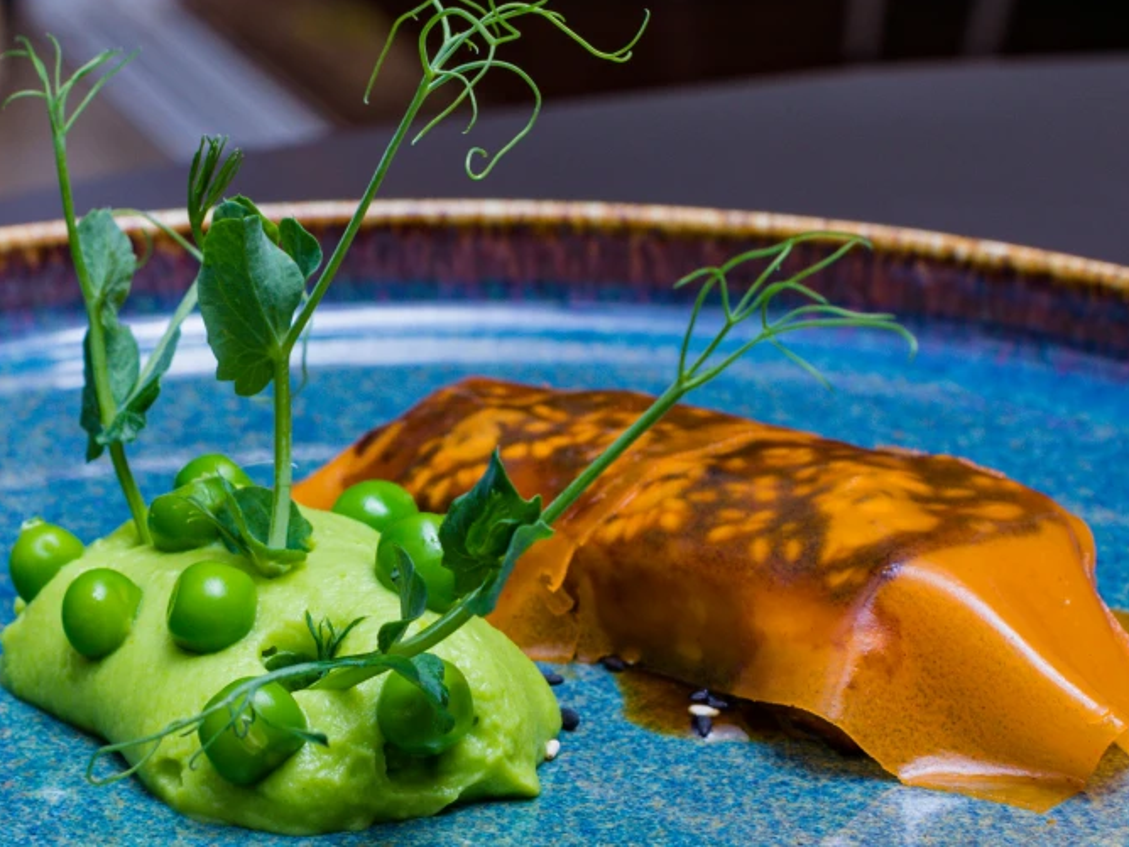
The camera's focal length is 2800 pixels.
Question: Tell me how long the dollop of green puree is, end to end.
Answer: Approximately 4.9 centimeters.

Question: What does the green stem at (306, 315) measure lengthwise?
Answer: Approximately 4.4 centimeters.

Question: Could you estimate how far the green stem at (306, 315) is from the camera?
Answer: Approximately 24.2 centimeters.

